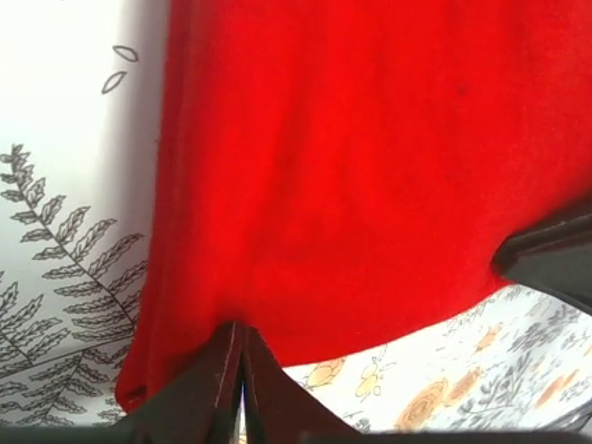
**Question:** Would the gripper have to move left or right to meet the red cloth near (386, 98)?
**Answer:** right

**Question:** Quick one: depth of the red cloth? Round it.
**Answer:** roughly 6 in

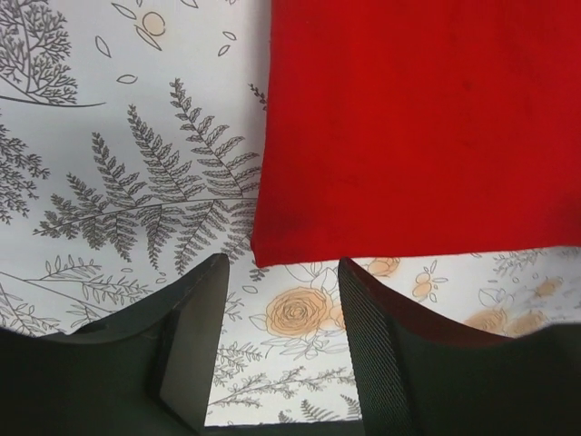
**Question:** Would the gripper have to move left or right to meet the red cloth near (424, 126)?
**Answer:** right

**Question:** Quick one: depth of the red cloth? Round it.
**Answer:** roughly 6 in

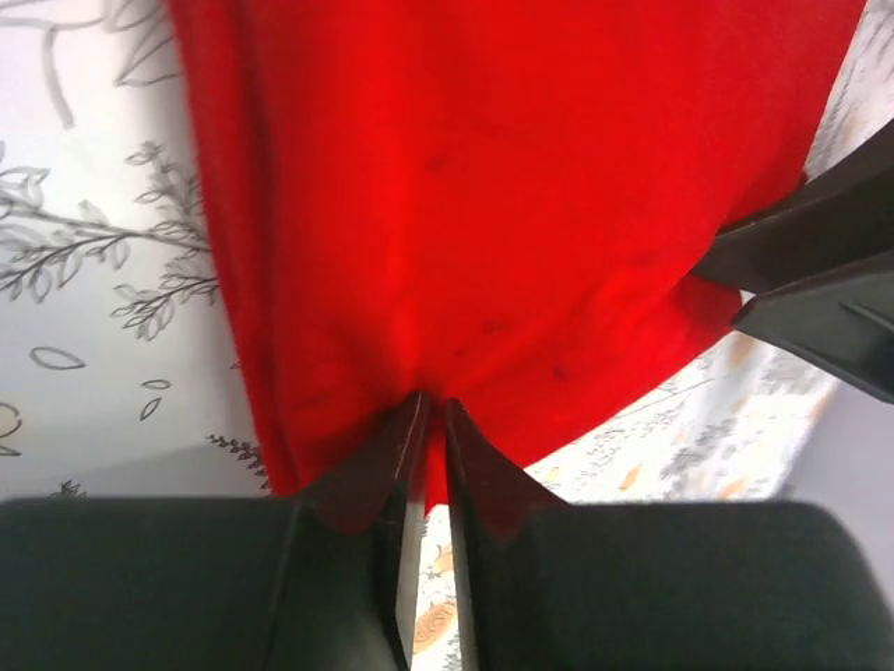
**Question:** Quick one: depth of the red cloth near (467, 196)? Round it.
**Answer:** roughly 4 in

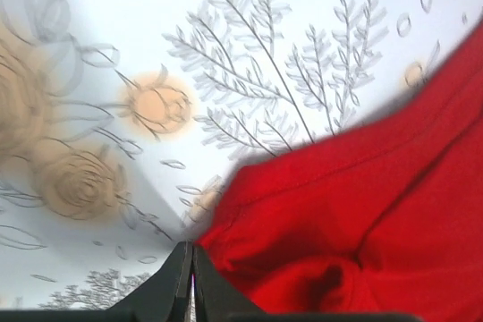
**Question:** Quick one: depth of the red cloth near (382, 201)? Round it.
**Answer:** roughly 7 in

